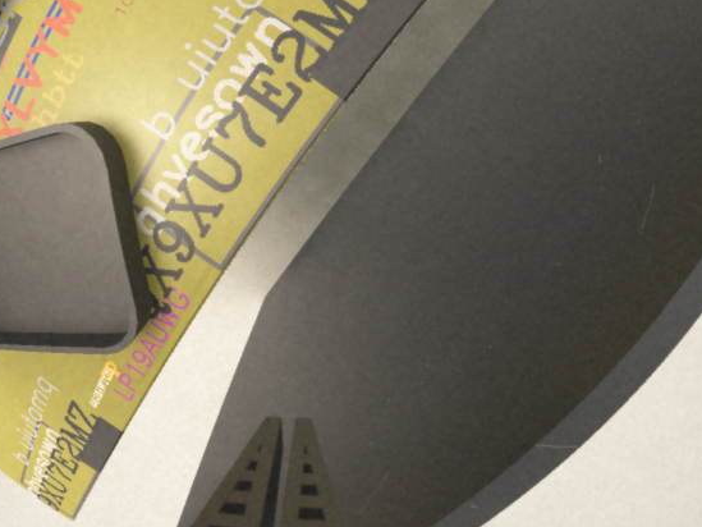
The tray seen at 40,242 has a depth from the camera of 24.2 cm.
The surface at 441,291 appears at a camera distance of 27.8 cm.
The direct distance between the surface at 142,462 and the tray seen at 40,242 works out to 155.9 cm.
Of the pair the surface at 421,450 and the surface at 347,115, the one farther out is the surface at 347,115.
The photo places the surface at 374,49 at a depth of 21.4 cm.
